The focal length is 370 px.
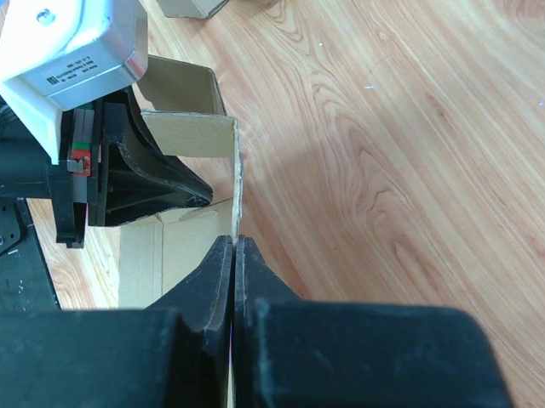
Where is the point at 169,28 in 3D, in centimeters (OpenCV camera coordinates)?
(-11.8, -20.0, 40.2)

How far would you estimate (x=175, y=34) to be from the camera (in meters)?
0.40

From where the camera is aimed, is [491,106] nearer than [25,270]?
Yes

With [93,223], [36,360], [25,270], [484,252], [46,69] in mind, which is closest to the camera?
[36,360]

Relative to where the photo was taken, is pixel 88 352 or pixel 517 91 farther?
pixel 517 91

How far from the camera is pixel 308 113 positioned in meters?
0.35

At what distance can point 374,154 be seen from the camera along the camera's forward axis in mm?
326

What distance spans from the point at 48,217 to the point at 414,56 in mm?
434

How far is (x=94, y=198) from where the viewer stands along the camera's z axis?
0.18m

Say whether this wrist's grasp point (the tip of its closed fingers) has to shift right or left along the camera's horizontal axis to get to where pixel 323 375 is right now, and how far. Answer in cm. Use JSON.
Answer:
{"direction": "right", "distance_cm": 2.6}

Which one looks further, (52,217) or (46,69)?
(52,217)

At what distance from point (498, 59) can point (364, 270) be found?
0.20 m

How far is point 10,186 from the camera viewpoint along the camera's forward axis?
6.75 inches

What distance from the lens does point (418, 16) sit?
0.33 meters

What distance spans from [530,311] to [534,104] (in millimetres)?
155

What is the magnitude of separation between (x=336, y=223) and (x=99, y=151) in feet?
0.73

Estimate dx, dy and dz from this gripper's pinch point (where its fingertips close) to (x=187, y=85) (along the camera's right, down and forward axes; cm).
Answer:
(-3.1, -9.2, 7.8)

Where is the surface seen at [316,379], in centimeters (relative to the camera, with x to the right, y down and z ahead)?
(0.4, 1.5, 3.1)

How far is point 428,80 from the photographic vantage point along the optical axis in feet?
1.05

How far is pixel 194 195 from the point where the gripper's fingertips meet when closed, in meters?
0.11

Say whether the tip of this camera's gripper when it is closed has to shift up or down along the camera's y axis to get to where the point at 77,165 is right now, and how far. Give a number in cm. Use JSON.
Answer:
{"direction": "up", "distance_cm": 3.4}

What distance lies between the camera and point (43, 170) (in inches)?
6.71

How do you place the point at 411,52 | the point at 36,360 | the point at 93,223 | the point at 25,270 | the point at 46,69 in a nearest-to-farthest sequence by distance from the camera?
the point at 36,360 < the point at 46,69 < the point at 93,223 < the point at 411,52 < the point at 25,270

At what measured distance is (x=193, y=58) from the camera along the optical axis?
388 millimetres

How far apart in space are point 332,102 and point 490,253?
177 mm

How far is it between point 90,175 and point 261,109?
0.22 meters

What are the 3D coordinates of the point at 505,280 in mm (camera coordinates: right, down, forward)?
(172, 57, 291)
